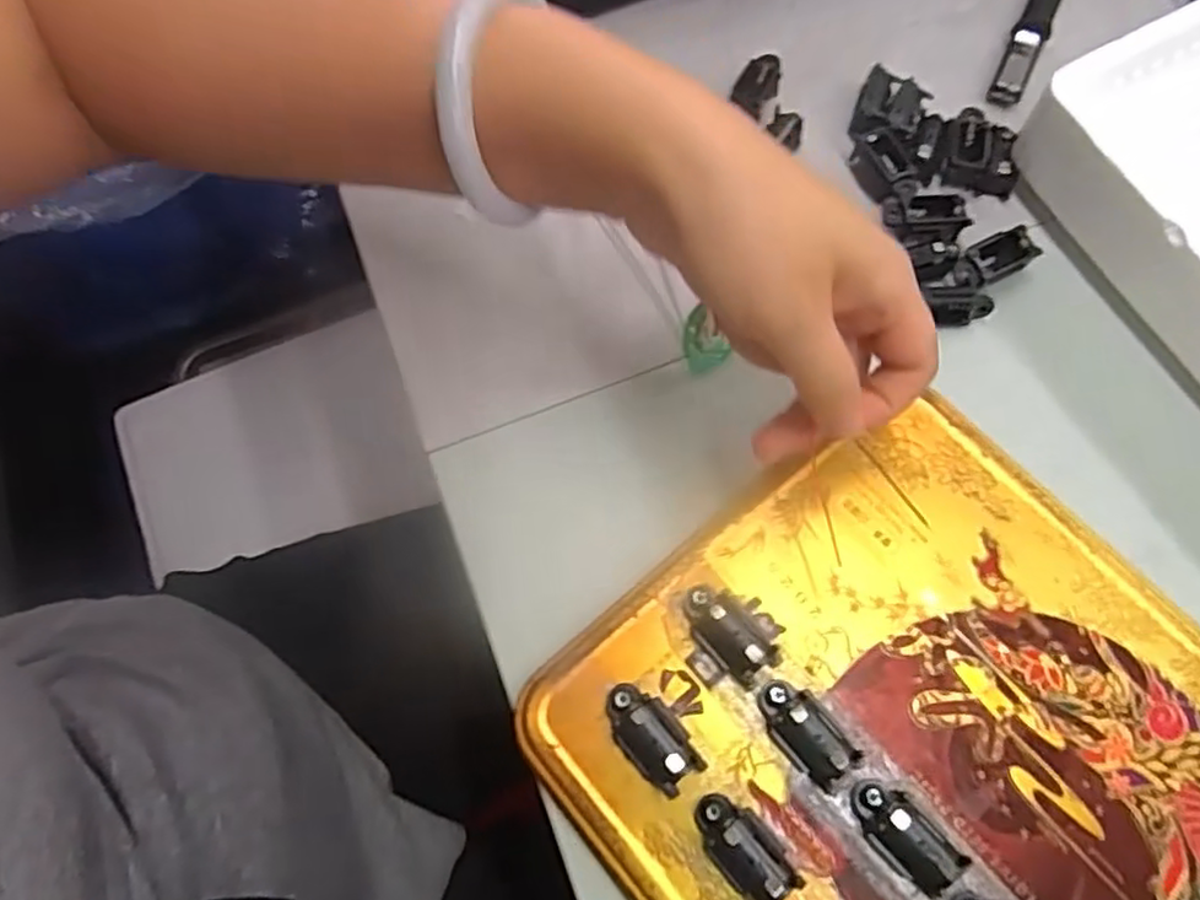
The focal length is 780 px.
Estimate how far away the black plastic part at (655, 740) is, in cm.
24.4
